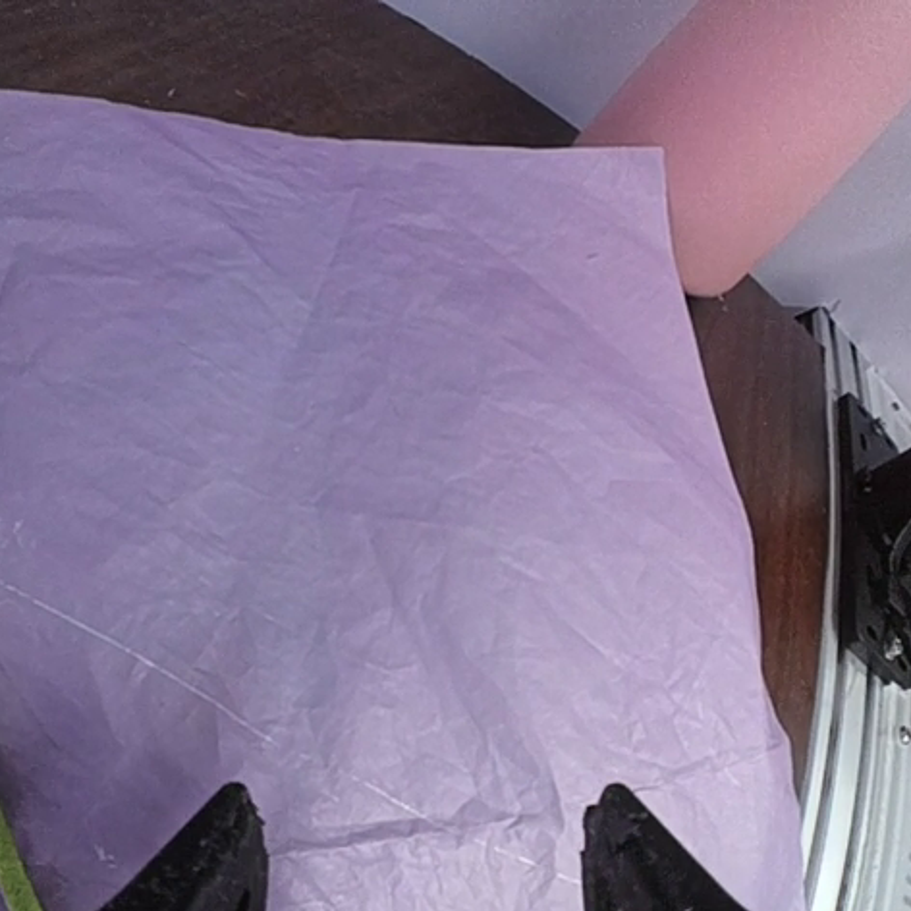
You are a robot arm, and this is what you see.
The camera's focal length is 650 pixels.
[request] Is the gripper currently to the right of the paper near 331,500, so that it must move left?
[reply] yes
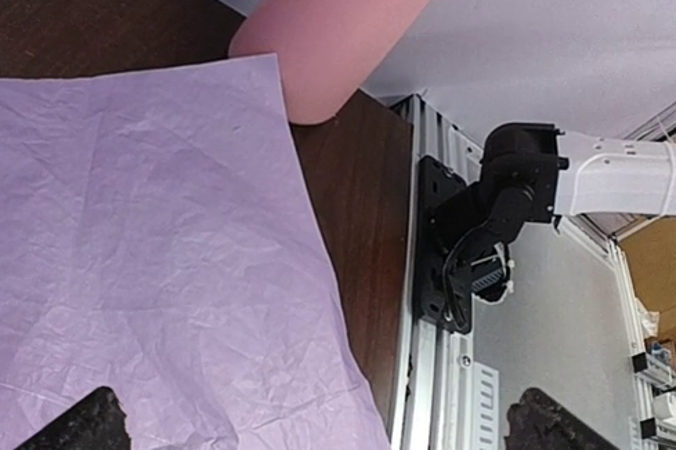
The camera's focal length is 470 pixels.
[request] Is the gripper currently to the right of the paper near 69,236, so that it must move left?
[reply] yes
